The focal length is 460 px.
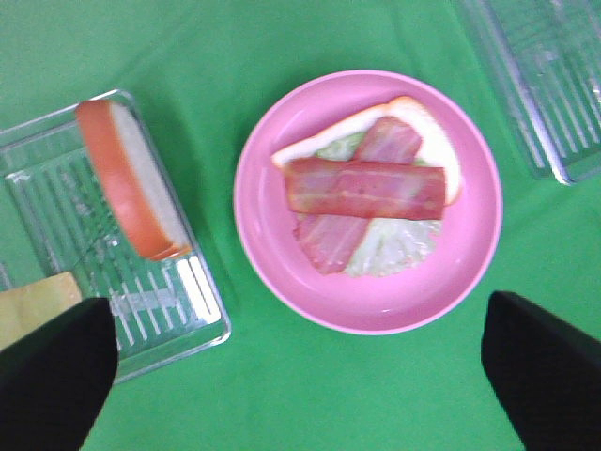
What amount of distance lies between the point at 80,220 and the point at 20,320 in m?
0.085

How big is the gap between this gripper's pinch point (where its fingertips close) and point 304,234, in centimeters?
23.6

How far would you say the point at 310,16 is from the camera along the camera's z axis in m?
0.393

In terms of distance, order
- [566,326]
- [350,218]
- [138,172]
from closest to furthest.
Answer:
[566,326], [138,172], [350,218]

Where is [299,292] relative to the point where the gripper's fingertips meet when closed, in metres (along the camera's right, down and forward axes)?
(0.000, 0.038, 0.247)

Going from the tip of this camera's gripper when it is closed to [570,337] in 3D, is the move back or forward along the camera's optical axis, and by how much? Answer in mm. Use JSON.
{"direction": "back", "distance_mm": 28}

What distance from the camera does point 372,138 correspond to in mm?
363

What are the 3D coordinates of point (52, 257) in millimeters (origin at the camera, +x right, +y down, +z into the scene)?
(-196, 42, 371)

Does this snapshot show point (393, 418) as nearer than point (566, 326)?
No

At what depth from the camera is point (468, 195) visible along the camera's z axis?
0.384 m

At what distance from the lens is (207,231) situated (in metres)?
0.382

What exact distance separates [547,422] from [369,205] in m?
0.267

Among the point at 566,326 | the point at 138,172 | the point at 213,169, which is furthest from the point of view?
the point at 213,169

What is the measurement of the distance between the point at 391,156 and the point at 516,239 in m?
0.137

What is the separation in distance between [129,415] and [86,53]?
0.963ft

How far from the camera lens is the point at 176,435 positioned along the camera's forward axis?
1.232ft

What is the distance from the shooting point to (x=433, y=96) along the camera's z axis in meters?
0.365

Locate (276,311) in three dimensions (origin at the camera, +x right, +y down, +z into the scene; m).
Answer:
(-0.018, 0.088, 0.383)

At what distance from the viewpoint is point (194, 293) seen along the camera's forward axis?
14.89 inches

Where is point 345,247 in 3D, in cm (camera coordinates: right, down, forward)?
(3.6, 3.3, 35.8)

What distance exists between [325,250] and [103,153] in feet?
0.585

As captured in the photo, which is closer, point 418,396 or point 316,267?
point 316,267

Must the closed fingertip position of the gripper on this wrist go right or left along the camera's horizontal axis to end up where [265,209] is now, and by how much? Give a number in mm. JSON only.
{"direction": "left", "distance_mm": 27}

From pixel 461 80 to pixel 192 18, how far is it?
0.232 metres

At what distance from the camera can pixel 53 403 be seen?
0.093 meters

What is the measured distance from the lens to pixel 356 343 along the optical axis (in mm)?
387
